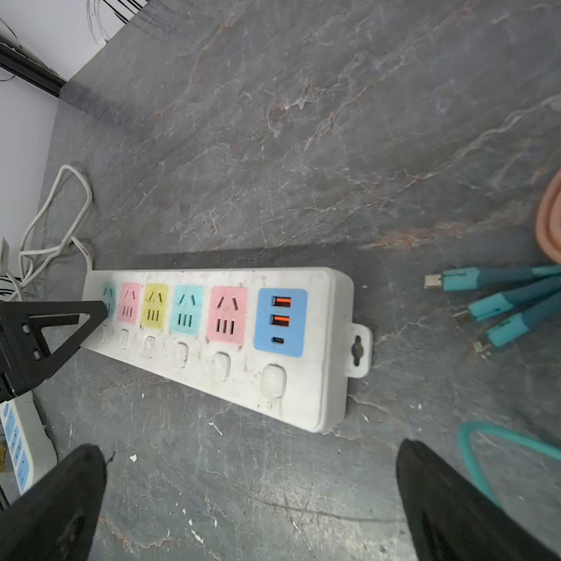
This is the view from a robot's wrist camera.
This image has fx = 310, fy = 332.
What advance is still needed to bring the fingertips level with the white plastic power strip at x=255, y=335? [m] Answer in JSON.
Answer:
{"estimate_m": 0.090}
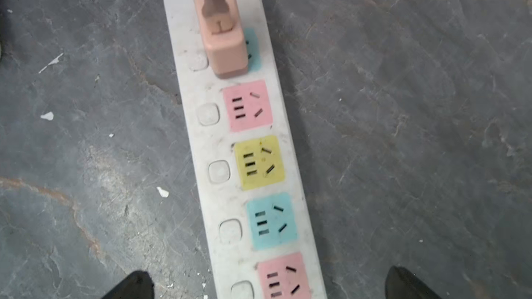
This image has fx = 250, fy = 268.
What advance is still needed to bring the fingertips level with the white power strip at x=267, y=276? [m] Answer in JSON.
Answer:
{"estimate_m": 0.059}
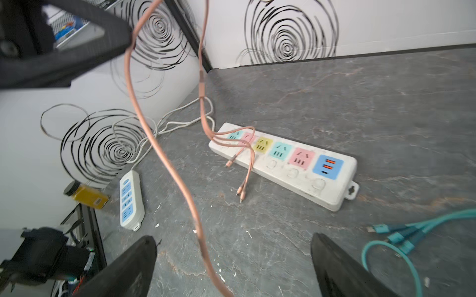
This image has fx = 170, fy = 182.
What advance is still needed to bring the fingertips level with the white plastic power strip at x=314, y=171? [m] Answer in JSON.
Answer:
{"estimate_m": 0.154}
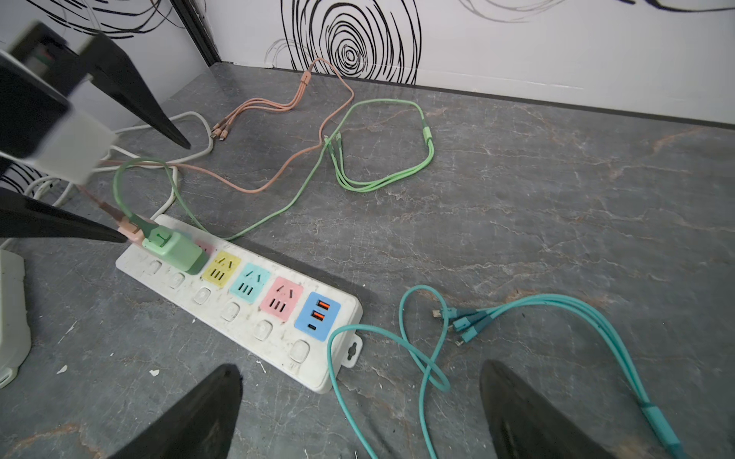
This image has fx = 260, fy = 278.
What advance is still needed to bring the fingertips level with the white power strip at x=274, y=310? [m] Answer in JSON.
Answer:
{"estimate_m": 0.125}
